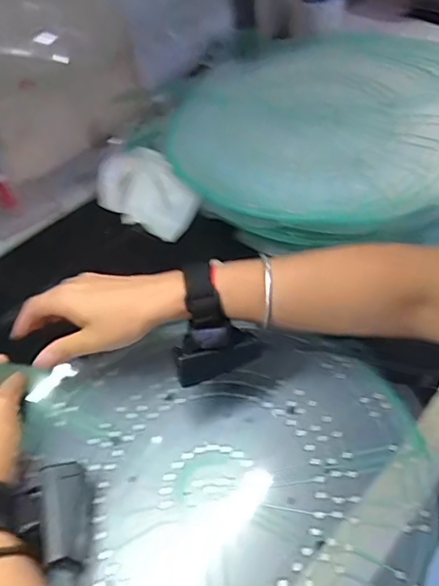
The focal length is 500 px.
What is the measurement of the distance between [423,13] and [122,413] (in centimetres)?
96.3

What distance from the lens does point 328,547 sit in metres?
0.347

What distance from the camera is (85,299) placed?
1.351 feet

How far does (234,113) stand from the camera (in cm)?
60.6

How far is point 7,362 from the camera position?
452 millimetres

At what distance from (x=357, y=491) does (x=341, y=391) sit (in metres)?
0.090

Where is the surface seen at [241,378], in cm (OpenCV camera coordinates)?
(2.0, 7.9, 45.4)

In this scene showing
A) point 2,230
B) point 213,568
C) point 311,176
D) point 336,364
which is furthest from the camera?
point 2,230

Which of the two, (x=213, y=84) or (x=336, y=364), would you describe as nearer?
(x=336, y=364)

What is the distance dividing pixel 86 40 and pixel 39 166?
18.7 cm

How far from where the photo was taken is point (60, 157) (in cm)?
75.5

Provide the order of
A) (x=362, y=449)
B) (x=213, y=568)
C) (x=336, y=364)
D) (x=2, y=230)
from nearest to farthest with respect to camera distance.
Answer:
(x=213, y=568)
(x=362, y=449)
(x=336, y=364)
(x=2, y=230)

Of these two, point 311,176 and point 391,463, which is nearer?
point 391,463

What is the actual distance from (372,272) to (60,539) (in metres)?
0.295

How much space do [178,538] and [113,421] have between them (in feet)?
0.394

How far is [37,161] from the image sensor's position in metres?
0.751

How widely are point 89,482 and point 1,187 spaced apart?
16.04 inches

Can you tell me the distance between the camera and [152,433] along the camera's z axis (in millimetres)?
430

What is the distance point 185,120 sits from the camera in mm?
615

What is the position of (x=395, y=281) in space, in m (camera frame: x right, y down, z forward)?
(0.136, -0.009, 0.371)

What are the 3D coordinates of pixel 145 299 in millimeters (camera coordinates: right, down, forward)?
(-58, 6, 402)

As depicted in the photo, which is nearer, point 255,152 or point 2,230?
point 255,152

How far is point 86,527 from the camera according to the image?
37.9 centimetres
